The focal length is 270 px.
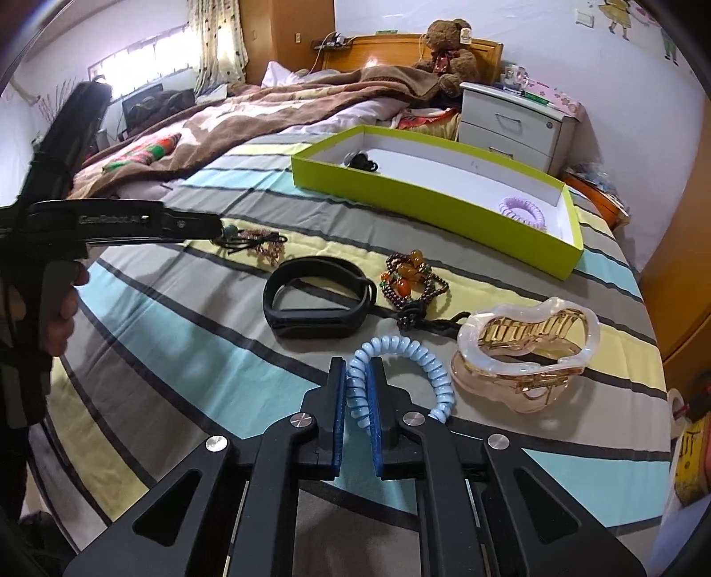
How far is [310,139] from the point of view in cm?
37.9

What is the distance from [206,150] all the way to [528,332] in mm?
716

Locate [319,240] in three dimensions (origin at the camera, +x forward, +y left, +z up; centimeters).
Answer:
(20.6, 2.6, 4.5)

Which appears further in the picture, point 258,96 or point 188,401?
point 258,96

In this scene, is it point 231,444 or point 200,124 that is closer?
point 231,444

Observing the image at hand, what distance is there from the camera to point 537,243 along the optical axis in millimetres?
169

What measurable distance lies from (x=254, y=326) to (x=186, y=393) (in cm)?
5.9

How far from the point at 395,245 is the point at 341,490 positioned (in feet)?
0.542

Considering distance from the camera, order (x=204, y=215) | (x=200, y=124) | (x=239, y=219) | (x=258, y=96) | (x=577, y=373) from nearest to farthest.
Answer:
1. (x=577, y=373)
2. (x=204, y=215)
3. (x=239, y=219)
4. (x=200, y=124)
5. (x=258, y=96)

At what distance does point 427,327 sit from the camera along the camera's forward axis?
0.152 metres

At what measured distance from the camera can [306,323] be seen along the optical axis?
0.143m

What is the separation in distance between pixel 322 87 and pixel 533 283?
134.1 cm

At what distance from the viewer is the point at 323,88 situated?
3.093ft

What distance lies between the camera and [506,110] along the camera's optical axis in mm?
667

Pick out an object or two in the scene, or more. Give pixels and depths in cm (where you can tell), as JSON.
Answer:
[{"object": "amber bead bracelet", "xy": [413, 282]}, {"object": "purple spiral tie", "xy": [522, 211]}, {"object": "black wristband", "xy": [318, 302]}, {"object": "green tray", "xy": [427, 211], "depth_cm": 20.8}, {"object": "black hair tie", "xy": [362, 162]}, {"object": "light blue spiral hair tie", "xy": [438, 377]}]

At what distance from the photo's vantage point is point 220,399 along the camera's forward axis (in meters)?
0.126

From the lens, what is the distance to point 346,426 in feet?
0.388

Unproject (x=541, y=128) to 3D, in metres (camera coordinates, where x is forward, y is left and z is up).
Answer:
(0.609, -0.622, 0.563)
